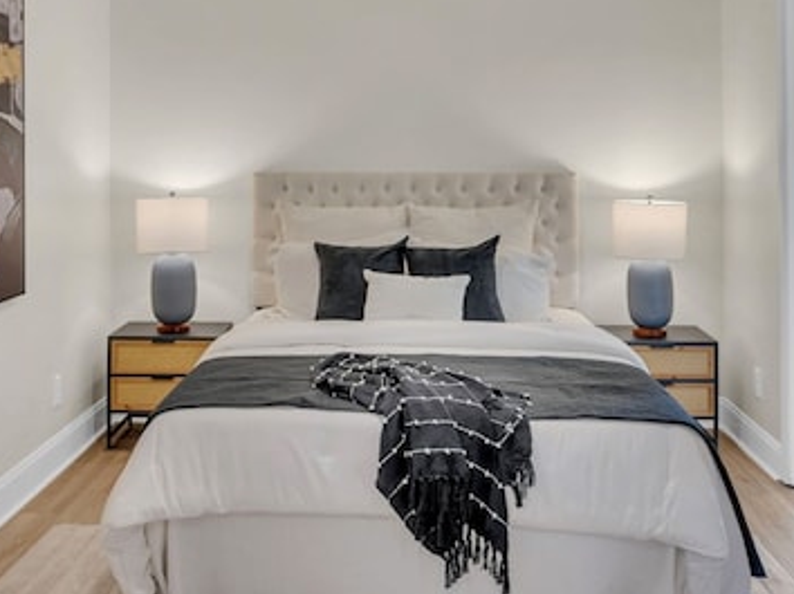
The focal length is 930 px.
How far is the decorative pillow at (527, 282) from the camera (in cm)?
435.2
